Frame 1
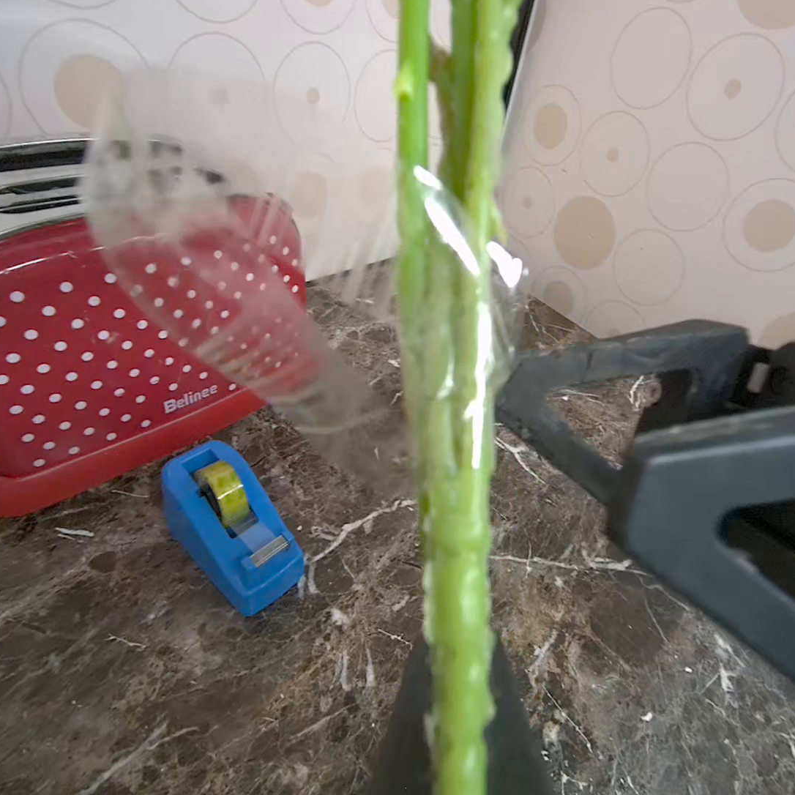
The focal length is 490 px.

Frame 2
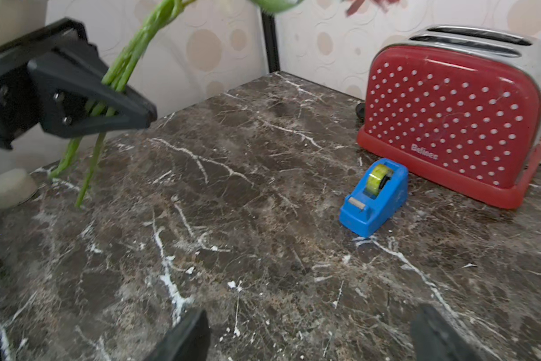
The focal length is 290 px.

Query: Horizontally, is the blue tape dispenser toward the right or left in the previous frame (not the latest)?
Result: left
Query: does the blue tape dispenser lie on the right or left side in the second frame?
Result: right
